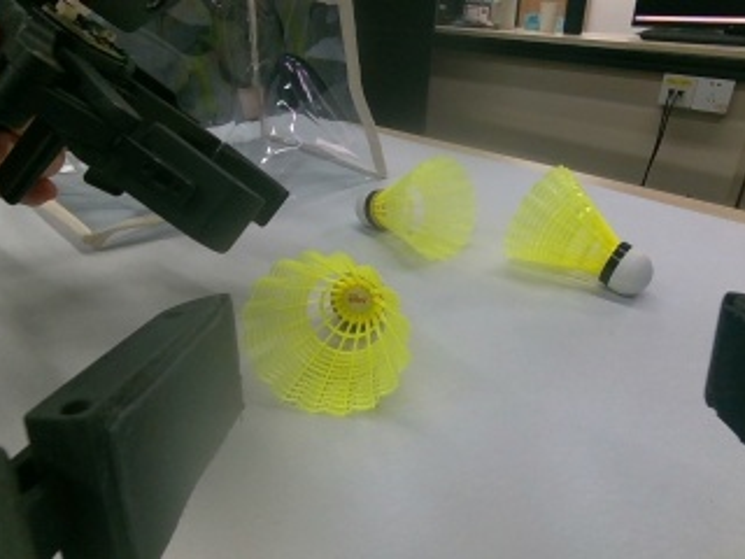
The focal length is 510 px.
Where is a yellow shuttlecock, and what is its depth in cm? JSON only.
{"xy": [324, 320], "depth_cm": 23.1}
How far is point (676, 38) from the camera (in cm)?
144.3
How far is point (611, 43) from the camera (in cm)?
139.5
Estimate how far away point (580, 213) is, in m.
0.288
